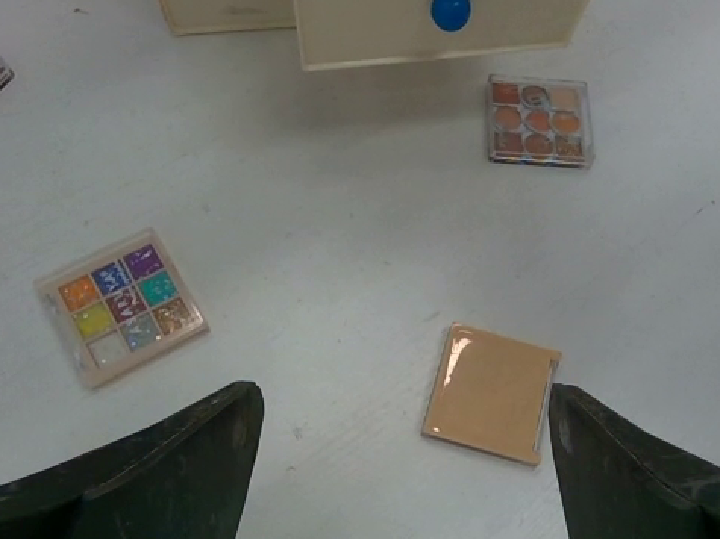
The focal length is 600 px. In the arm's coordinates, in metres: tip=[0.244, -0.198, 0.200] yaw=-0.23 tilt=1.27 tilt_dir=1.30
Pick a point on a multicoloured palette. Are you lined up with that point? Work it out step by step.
Multicoloured palette: at (120, 303)
Where the gripper would land if it went straight down: (373, 489)
Offset right in the image: about -0.147 m
Offset up in the image: about 0.099 m
Image right, in the arm's axes = (cos(yaw), sin(yaw)) = (cos(-0.23), sin(-0.23)) = (0.974, -0.228)
Image up, in the arm's axes = (-sin(yaw), cos(yaw)) = (0.228, 0.974)
Move = offset right * image right + offset up * image up = -0.147 * (0.974, -0.228) + 0.099 * (0.228, 0.974) = (-0.121, 0.130) m
Target = tip + move = (0.244, -0.198) + (-0.121, 0.130) = (0.123, -0.068) m
Distance to move = sqrt((-0.121)^2 + 0.130^2) = 0.178 m
Lined up (within 0.02 m)? 0.178 >= 0.02, so no
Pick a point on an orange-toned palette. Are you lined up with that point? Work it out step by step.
Orange-toned palette: at (537, 120)
Where the gripper would land if it went straight down: (373, 489)
Offset right in the image: about 0.103 m
Offset up in the image: about 0.246 m
Image right, in the arm's axes = (cos(yaw), sin(yaw)) = (cos(-0.23), sin(-0.23)) = (0.974, -0.228)
Image up, in the arm's axes = (-sin(yaw), cos(yaw)) = (0.228, 0.974)
Move = offset right * image right + offset up * image up = 0.103 * (0.974, -0.228) + 0.246 * (0.228, 0.974) = (0.156, 0.216) m
Target = tip + move = (0.244, -0.198) + (0.156, 0.216) = (0.400, 0.018) m
Distance to move = sqrt(0.156^2 + 0.216^2) = 0.266 m
Lined up (within 0.02 m)? 0.266 >= 0.02, so no
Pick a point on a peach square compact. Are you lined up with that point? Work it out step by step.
Peach square compact: at (494, 394)
Where the gripper would land if it went straight down: (373, 489)
Offset right in the image: about 0.067 m
Offset up in the image: about 0.053 m
Image right, in the arm's axes = (cos(yaw), sin(yaw)) = (cos(-0.23), sin(-0.23)) = (0.974, -0.228)
Image up, in the arm's axes = (-sin(yaw), cos(yaw)) = (0.228, 0.974)
Move = offset right * image right + offset up * image up = 0.067 * (0.974, -0.228) + 0.053 * (0.228, 0.974) = (0.077, 0.036) m
Target = tip + move = (0.244, -0.198) + (0.077, 0.036) = (0.321, -0.162) m
Distance to move = sqrt(0.077^2 + 0.036^2) = 0.085 m
Lined up (within 0.02 m)? 0.085 >= 0.02, so no
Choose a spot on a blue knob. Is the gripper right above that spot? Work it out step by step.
Blue knob: at (450, 6)
Where the gripper would land if it went straight down: (373, 489)
Offset right in the image: about 0.023 m
Offset up in the image: about 0.207 m
Image right, in the arm's axes = (cos(yaw), sin(yaw)) = (cos(-0.23), sin(-0.23)) = (0.974, -0.228)
Image up, in the arm's axes = (-sin(yaw), cos(yaw)) = (0.228, 0.974)
Move = offset right * image right + offset up * image up = 0.023 * (0.974, -0.228) + 0.207 * (0.228, 0.974) = (0.070, 0.196) m
Target = tip + move = (0.244, -0.198) + (0.070, 0.196) = (0.314, -0.002) m
Distance to move = sqrt(0.070^2 + 0.196^2) = 0.208 m
Lined up (within 0.02 m)? 0.208 >= 0.02, so no
